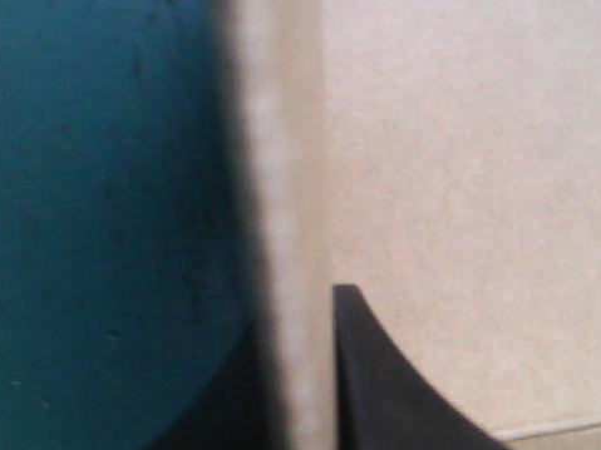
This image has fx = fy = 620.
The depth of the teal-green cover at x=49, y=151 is 16 centimetres.
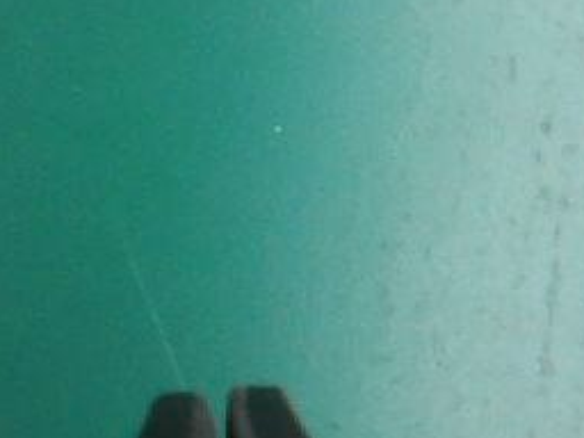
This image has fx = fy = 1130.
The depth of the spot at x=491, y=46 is 36 centimetres.
